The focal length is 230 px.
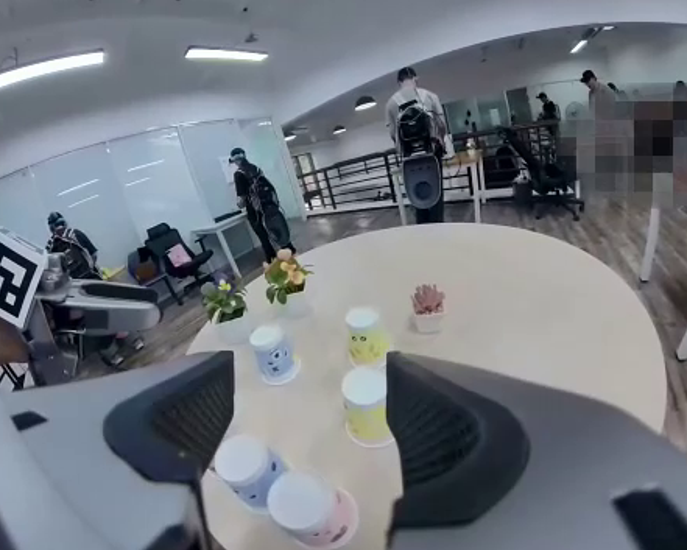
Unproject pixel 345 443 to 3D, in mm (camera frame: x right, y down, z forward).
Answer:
(7, 211, 271)

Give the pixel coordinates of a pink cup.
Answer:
(306, 508)

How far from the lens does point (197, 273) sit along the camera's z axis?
8.868ft

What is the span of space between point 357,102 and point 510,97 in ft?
9.907

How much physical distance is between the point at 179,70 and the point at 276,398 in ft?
14.796

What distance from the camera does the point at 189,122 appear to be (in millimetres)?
2643

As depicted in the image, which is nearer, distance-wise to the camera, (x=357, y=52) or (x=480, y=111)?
(x=357, y=52)

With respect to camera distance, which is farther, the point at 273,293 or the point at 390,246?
the point at 390,246

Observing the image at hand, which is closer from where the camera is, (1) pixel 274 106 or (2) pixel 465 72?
(2) pixel 465 72

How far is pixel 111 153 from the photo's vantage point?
191.3cm

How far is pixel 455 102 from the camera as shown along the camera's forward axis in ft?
11.446

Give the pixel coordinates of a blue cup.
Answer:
(243, 466)

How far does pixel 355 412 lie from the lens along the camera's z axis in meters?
0.239

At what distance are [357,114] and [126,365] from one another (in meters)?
5.843

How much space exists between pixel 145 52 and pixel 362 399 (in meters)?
4.227

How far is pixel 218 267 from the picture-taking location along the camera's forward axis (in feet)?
10.439

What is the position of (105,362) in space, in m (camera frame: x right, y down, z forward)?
(-2.275, 0.967, 1.604)

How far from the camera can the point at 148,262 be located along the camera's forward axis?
2.383 meters

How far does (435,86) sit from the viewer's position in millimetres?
3372
